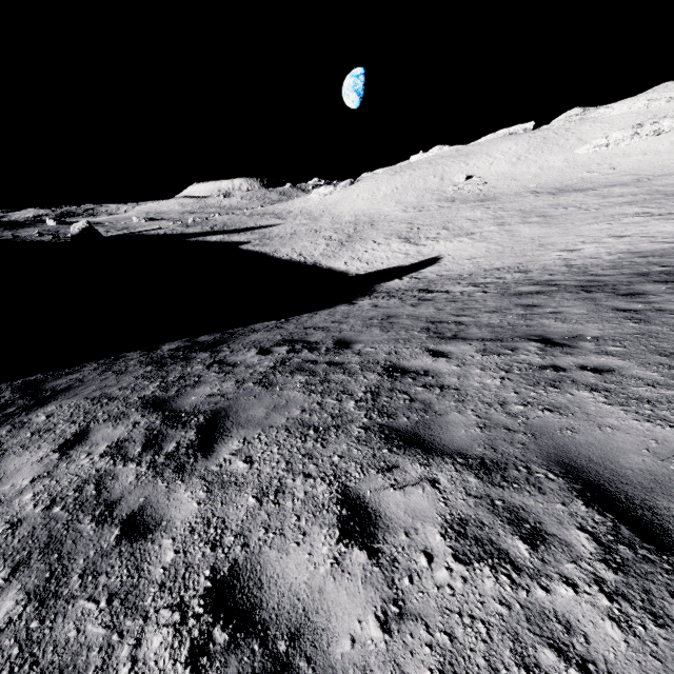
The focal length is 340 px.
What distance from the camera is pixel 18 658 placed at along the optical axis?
82.8 inches

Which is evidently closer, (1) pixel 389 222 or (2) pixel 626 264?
(2) pixel 626 264

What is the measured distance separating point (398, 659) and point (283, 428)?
103 inches

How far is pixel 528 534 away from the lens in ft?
7.86

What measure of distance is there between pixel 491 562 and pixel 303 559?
130 centimetres

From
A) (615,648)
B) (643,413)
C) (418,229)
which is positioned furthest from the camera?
(418,229)

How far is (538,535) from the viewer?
2.38 meters

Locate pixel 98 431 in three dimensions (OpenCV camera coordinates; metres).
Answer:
(-3.36, 1.33, 4.74)

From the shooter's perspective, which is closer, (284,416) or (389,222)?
(284,416)

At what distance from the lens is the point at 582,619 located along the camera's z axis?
6.18 feet

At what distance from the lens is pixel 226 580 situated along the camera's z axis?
95.2 inches

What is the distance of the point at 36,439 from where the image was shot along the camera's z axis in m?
4.75

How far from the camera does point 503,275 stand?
1875 cm

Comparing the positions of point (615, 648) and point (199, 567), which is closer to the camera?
point (615, 648)

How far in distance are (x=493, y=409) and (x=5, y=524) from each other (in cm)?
519

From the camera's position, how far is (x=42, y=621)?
7.55ft

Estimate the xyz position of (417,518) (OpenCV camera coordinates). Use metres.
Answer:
(0.64, 1.43, 2.66)

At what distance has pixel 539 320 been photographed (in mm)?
7812

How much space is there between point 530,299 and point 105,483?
1130cm

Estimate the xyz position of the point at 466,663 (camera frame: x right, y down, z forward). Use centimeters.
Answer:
(68, 173, 178)

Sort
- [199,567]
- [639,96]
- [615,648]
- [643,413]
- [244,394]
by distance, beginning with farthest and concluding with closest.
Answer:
[639,96] → [244,394] → [643,413] → [199,567] → [615,648]

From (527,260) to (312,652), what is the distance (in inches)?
992

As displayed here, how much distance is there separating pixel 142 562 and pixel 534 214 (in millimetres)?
43220
